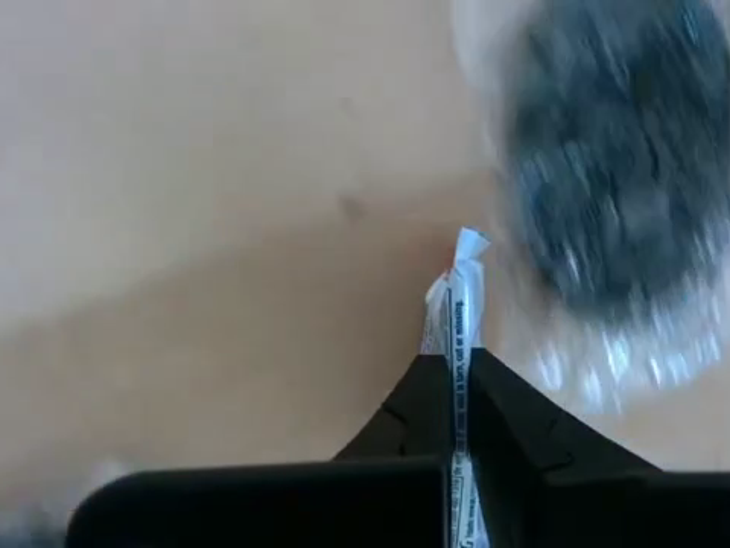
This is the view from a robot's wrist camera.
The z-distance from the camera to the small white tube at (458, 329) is 10.8 centimetres.
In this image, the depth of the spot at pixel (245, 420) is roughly 11.7 centimetres.
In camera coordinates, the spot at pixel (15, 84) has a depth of 9.6 centimetres.
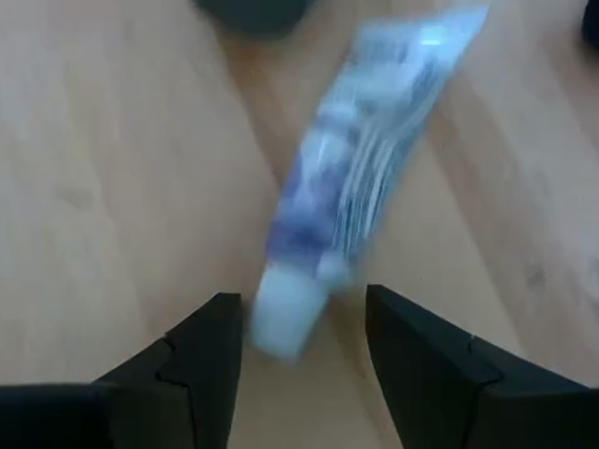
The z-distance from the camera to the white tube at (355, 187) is 9.8 centimetres.
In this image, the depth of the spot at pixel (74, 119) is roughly 11.0 centimetres.
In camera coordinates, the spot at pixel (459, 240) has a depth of 11.7 centimetres.
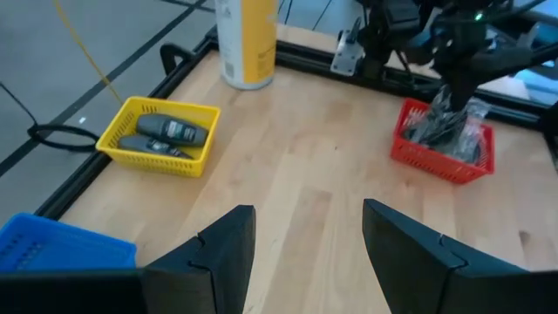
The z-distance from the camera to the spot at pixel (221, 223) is 8.4 centimetres.
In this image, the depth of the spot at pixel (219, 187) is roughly 43.1 centimetres.
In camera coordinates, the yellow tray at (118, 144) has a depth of 41.7 centimetres.
